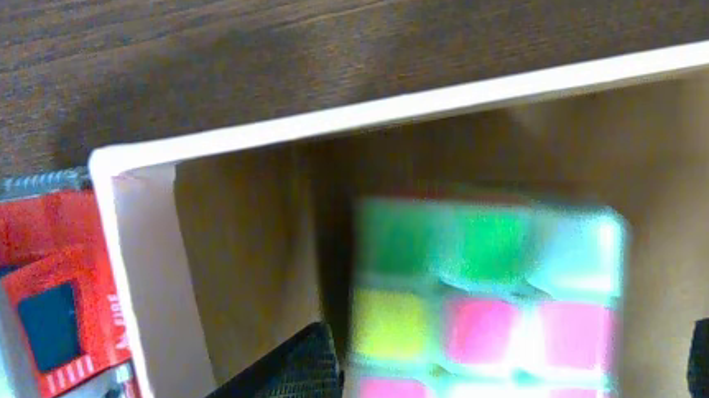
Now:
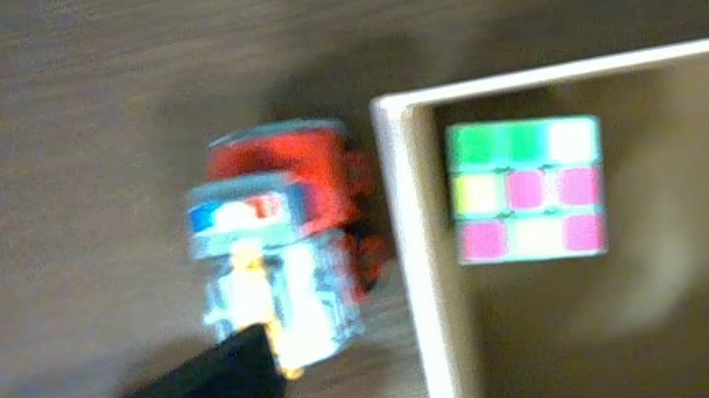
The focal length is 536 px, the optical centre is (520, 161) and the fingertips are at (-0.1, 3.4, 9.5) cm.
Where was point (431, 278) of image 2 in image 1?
out of view
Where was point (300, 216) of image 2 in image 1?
[24, 367]
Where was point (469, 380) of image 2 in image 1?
out of view
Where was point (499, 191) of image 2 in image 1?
[432, 325]
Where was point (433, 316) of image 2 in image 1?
out of view
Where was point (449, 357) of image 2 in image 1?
out of view
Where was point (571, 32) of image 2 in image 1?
[539, 23]
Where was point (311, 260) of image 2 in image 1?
out of view
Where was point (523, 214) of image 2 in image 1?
[474, 373]
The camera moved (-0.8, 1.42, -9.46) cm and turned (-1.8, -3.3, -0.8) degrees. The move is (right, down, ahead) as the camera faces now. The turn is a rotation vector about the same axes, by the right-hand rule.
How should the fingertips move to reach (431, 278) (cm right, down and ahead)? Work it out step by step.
Match in image 1: out of view, so can't triangulate
Depth by eye ≈ 17.7 cm
Right of the camera = (x - centre x) × depth / focal length = (431 - 520) × 17.7 / 536 = -2.9 cm
Down from the camera = (y - centre y) × depth / focal length = (278 - 161) × 17.7 / 536 = 3.9 cm
From the fingertips = (right, down, depth) - fingertips = (-2.9, 3.9, 17.7) - (-0.1, 3.4, 9.5) = (-2.8, 0.5, 8.2) cm
Between the fingers? no
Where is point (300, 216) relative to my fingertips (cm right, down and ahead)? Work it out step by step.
Match in image 1: (24, 367)
Lens distortion: small
With the camera's turn undone = (24, 367) rotated by (1.8, 3.3, 0.8) degrees = (81, 332)
Disparity in x = 81 - 300 = -219 px
Pixels from centre = 81 - 520 = -439 px
Depth = (focal length × move right - pixels from centre × move ahead) / disparity = (536 × (-0.8) - (-439) × (-9.46)) / (-219) = (-428.8 - 4152.94) / (-219) = -4581.74 / (-219) = 20.9 cm
Right of the camera = (x - centre x) × depth / focal length = (300 - 520) × 20.9 / 536 = -8.6 cm
Down from the camera = (y - centre y) × depth / focal length = (216 - 161) × 20.9 / 536 = 2.1 cm
From the fingertips = (right, down, depth) - fingertips = (-8.6, 2.1, 20.9) - (-0.1, 3.4, 9.5) = (-8.5, -1.3, 11.4) cm
Between the fingers? no
